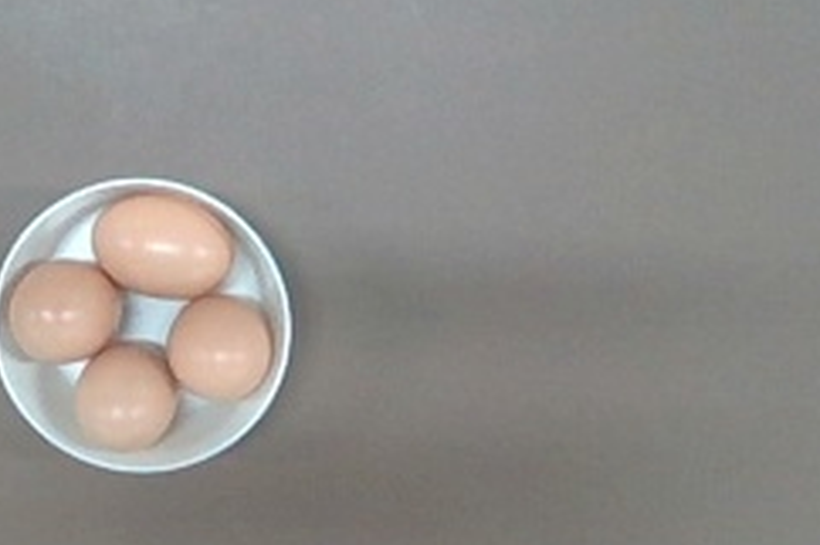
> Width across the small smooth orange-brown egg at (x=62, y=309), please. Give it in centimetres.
Roughly 4.4 cm.
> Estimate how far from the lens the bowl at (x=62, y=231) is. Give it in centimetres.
Roughly 54.5 cm.
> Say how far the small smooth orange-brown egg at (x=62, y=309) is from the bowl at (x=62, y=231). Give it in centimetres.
Roughly 4.2 cm.
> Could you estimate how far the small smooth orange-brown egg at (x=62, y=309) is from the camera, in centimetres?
Roughly 51.7 cm.
